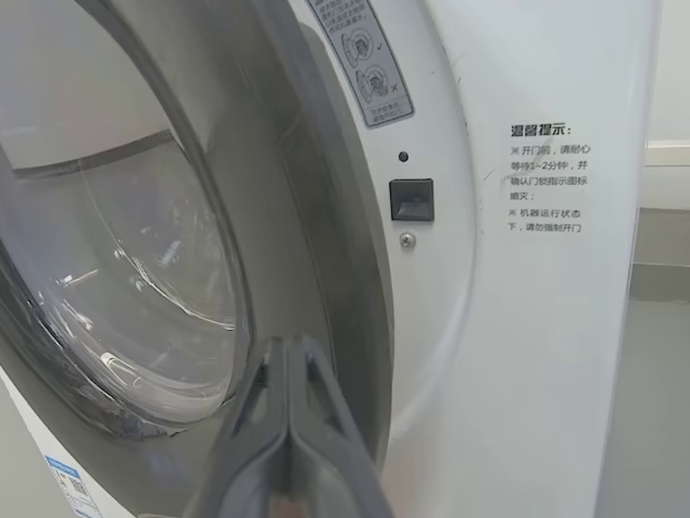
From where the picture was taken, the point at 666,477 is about 0.62 m away.
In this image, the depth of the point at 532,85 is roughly 0.21 m.
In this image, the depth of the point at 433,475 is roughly 0.32 m.
